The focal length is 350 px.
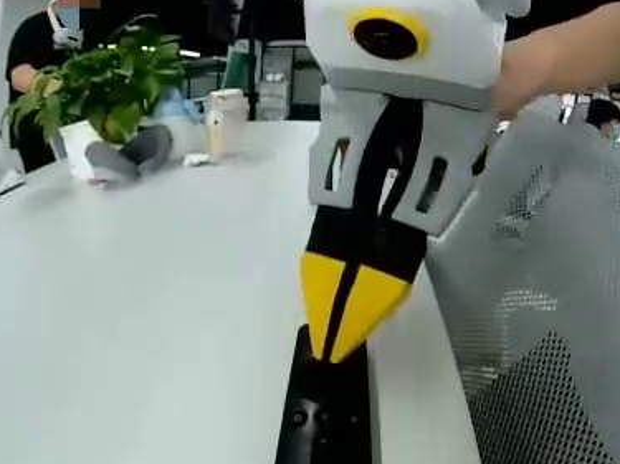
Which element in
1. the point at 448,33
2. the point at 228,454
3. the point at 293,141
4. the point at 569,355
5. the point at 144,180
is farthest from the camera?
the point at 293,141

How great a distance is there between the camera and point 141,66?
0.551m

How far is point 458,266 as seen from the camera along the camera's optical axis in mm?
262

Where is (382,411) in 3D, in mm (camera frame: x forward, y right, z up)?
(147, 35, -84)

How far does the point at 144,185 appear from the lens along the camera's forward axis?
536 millimetres

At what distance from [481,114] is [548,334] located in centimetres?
13.8

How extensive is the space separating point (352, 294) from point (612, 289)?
0.480 feet

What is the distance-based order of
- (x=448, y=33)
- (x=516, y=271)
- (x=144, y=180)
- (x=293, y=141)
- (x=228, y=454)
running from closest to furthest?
(x=448, y=33)
(x=228, y=454)
(x=516, y=271)
(x=144, y=180)
(x=293, y=141)

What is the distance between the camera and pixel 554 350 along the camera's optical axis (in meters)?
0.163

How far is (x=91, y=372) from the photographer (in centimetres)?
16.5

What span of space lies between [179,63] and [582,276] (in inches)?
28.73

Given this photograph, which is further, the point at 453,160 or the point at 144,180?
the point at 144,180

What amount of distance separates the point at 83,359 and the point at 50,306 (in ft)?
0.295

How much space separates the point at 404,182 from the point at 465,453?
12.6cm

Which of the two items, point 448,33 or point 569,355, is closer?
point 448,33

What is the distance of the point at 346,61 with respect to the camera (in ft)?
0.450

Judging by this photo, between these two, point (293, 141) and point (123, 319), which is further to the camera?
point (293, 141)

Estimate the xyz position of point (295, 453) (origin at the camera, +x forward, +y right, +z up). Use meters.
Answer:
(0.120, -0.007, -0.088)

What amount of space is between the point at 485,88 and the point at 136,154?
0.626m

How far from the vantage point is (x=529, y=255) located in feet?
0.668

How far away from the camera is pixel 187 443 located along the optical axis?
0.427 ft

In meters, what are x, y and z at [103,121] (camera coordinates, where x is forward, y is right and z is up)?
(0.547, -0.375, 0.227)

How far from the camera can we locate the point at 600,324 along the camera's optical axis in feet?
0.451
